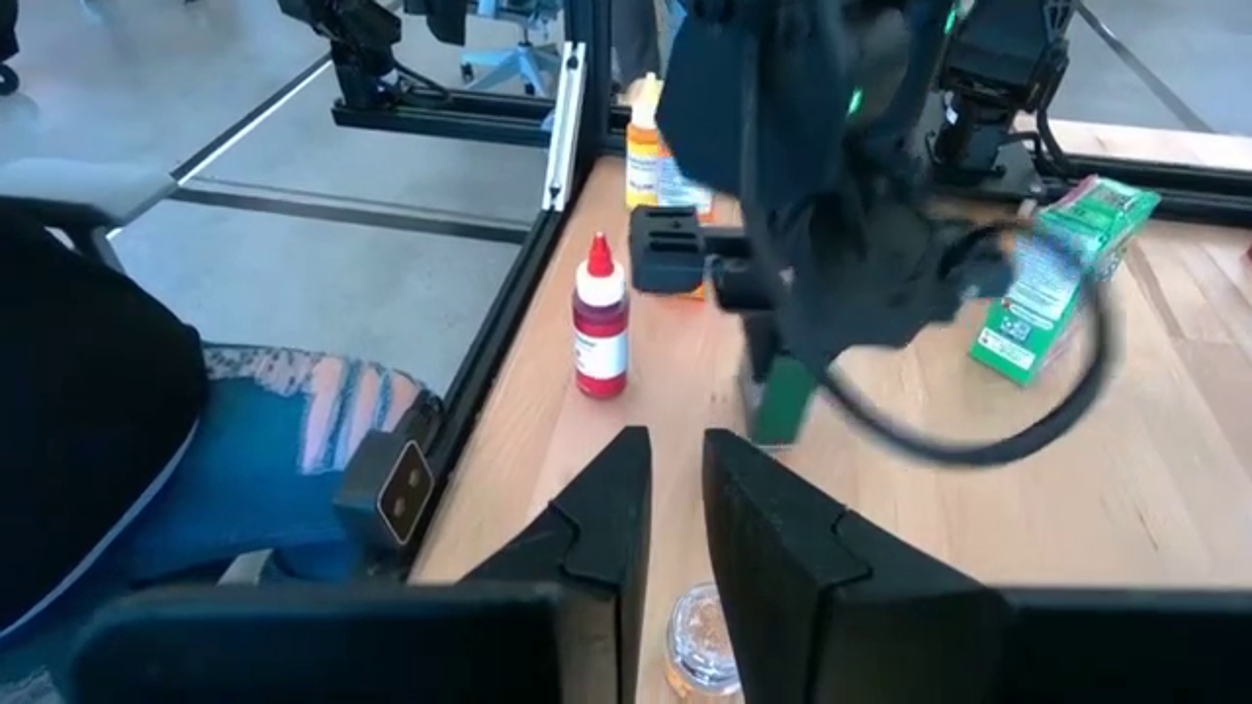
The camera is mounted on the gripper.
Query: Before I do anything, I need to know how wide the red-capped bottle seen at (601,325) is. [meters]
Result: 0.033
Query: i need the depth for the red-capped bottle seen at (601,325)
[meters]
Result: 0.376
